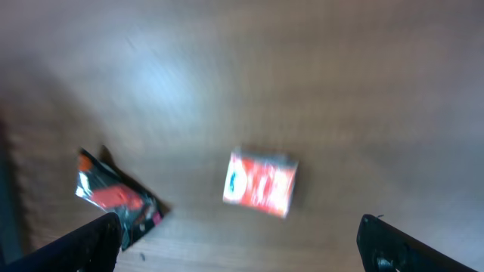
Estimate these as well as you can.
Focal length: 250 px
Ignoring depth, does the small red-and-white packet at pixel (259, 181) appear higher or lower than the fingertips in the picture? Higher
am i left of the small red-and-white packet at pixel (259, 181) Yes
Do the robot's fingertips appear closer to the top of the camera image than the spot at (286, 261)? Yes
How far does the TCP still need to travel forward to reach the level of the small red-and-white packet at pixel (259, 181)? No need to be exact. 14 centimetres
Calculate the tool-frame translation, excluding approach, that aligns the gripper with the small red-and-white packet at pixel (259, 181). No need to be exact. Right 2 centimetres / down 8 centimetres
